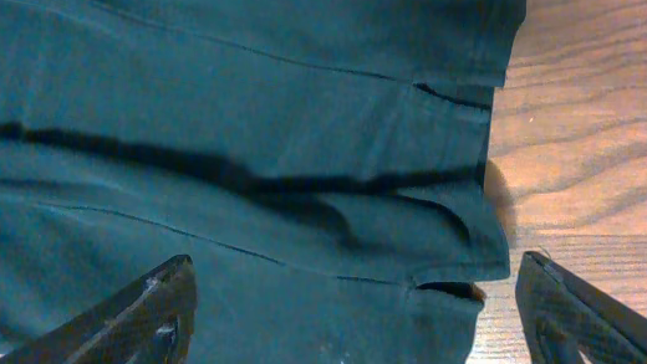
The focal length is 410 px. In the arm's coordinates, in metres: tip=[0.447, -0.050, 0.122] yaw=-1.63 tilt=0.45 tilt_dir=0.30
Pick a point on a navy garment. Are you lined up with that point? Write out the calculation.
Navy garment: at (225, 108)
Going straight down, the gripper lands at: (391, 202)
Gap right in the image ≈ -0.100 m
Gap up in the image ≈ 0.051 m
Image right, in the arm's axes = (cos(yaw), sin(yaw)) = (cos(-1.63), sin(-1.63)) = (-0.059, -0.998)
Image up, in the arm's axes = (-sin(yaw), cos(yaw)) = (0.998, -0.059)
Move = gap right × image right + gap up × image up = -0.100 × (-0.059, -0.998) + 0.051 × (0.998, -0.059) = (0.057, 0.097) m
New position = tip + move = (0.447, -0.050) + (0.057, 0.097) = (0.504, 0.047) m
Length of the move = √(0.057² + 0.097²) = 0.113 m
Lined up (within 0.02 m)? 0.113 ≥ 0.02, so no
